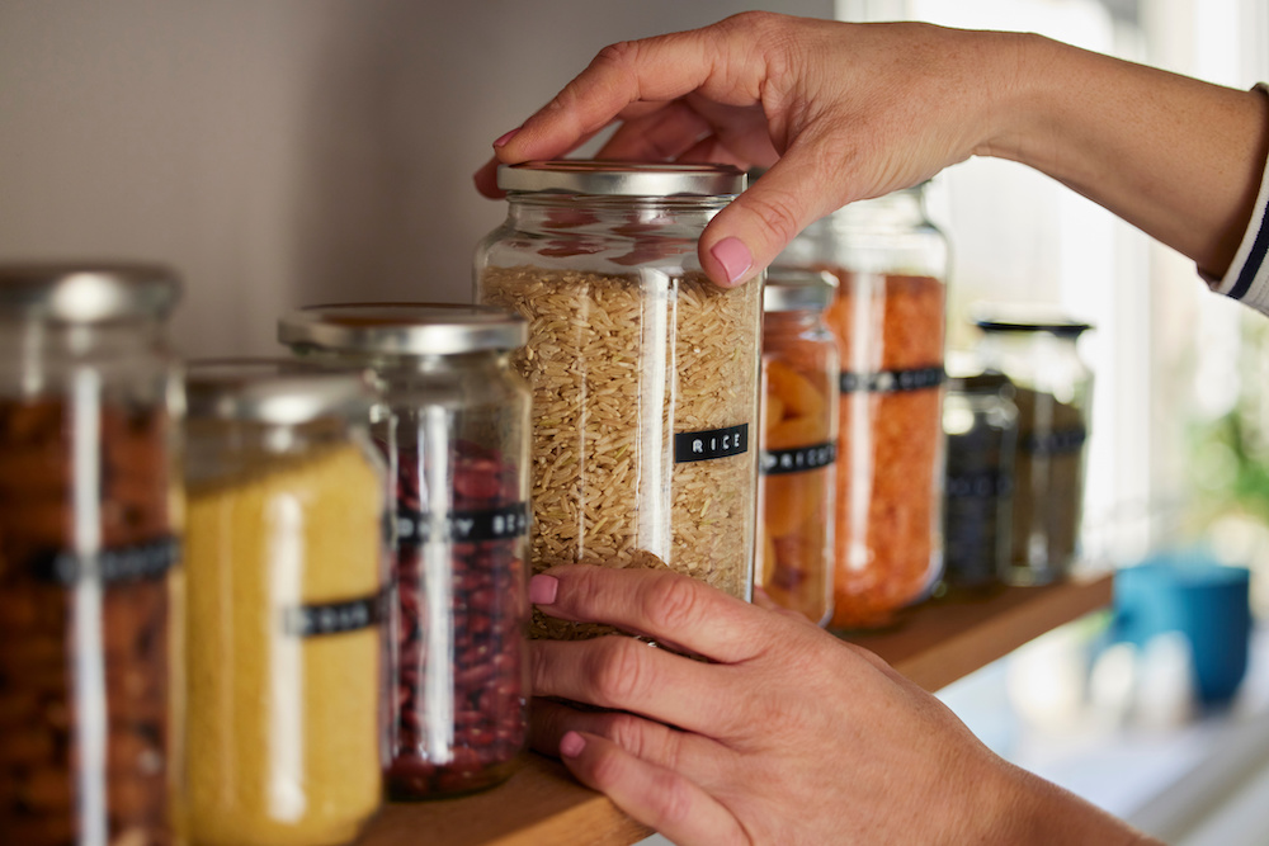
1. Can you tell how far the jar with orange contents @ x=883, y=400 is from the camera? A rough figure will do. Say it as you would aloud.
Seven hundred thirty-nine millimetres.
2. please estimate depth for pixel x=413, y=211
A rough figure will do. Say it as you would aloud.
Seven hundred twenty-one millimetres.
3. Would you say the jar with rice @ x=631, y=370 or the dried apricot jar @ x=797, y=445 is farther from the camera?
The dried apricot jar.
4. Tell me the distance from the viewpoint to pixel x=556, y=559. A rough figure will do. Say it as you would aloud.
Five hundred ninety-seven millimetres.
